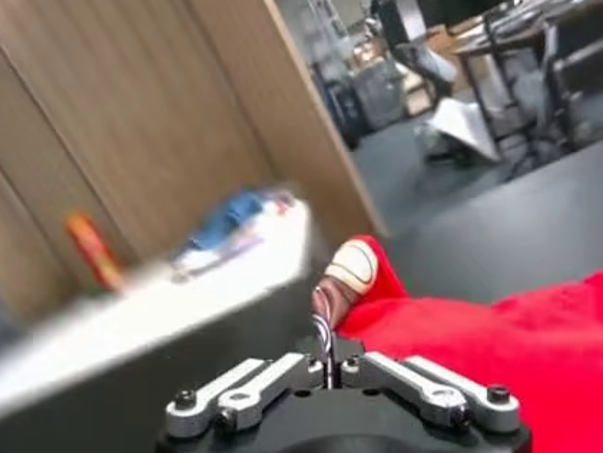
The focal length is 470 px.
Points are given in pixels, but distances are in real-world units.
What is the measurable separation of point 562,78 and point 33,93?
3.59 m

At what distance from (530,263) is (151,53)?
1198 millimetres

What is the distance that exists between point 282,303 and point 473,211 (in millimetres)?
254

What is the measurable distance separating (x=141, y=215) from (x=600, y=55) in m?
3.48

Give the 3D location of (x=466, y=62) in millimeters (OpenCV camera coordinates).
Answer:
(1010, -1003, 2874)

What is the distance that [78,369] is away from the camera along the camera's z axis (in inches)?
30.01

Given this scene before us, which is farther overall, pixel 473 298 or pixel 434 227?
pixel 434 227

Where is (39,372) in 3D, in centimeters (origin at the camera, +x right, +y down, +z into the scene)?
(-47.5, 26.3, 84.9)

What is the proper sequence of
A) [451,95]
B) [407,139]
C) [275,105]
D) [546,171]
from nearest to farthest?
[546,171], [275,105], [451,95], [407,139]

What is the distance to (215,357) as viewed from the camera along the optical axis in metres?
0.54

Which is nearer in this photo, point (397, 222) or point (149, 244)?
point (149, 244)

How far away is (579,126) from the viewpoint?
2691mm

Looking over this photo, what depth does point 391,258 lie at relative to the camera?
547 mm

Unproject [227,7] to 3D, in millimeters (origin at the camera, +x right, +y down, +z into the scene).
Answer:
(-163, -479, 1040)

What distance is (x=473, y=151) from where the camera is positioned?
331.3cm

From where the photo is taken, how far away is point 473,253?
0.47 meters

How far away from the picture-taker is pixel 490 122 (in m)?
3.07

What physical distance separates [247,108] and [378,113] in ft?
16.15

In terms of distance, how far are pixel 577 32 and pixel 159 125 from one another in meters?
3.35

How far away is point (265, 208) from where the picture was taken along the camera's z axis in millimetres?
961

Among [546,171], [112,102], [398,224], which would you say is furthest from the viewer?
[398,224]

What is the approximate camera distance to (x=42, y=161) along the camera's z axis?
55.32 inches
